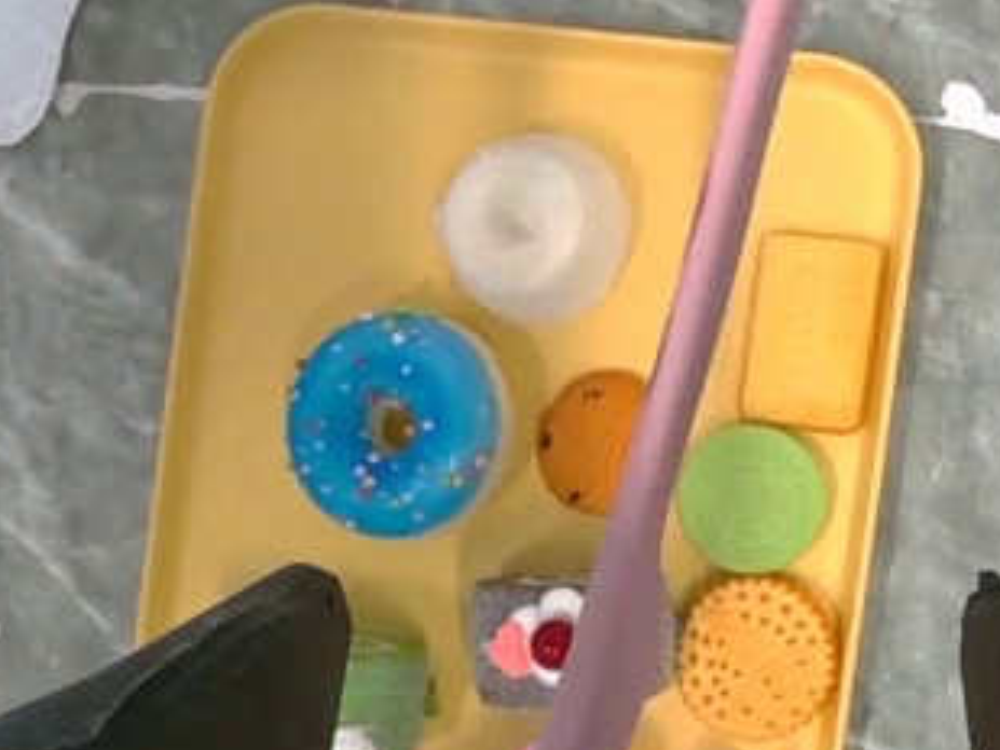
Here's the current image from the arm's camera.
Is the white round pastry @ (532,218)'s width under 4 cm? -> no
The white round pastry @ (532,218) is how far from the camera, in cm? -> 40.4 cm
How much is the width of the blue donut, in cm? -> 6.5 cm
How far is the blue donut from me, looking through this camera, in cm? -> 41.1 cm
